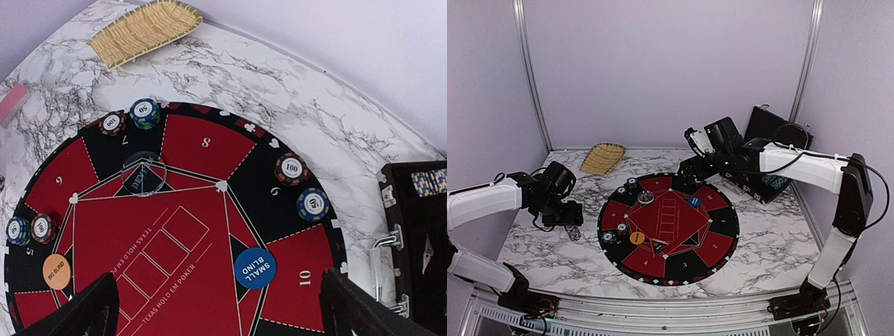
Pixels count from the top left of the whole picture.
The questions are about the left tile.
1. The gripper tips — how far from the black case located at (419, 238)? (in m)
My estimate: 0.333 meters.
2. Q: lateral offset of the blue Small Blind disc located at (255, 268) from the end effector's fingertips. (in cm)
4.2 centimeters right or so.
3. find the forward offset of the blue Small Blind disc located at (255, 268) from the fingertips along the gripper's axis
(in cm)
It's 11.7 centimeters.
